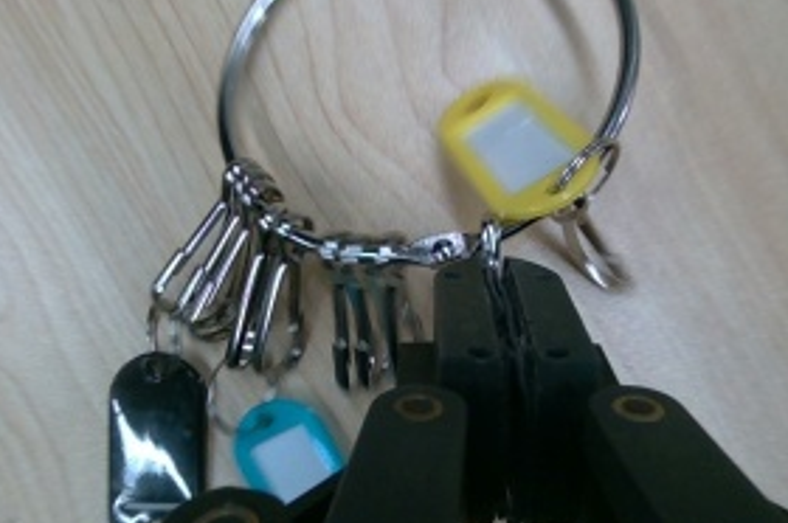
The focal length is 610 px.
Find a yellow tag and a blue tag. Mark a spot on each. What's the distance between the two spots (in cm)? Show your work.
Yellow tag: at (513, 139), depth: about 13.7 cm
Blue tag: at (285, 451), depth: about 13.1 cm
Offset in the image plane: about 8.4 cm
Depth offset = 13.7 - 13.1 = 0.6 cm
Distance = sqrt(offset in the image plane^2 + depth offset^2) = sqrt(8.4^2 + 0.6^2) = 8.4 cm
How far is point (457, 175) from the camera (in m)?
0.140
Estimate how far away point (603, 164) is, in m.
0.140
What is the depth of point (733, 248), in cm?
14.0
